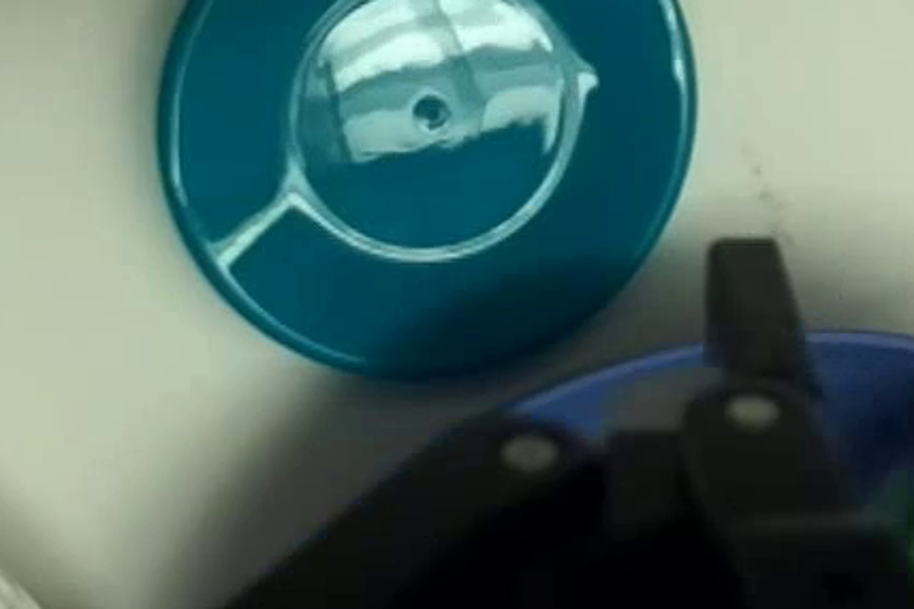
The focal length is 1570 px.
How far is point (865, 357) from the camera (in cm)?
29.5
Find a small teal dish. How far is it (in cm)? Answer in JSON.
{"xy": [428, 88], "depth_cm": 28.5}
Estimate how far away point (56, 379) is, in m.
0.28
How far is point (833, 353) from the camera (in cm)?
29.4
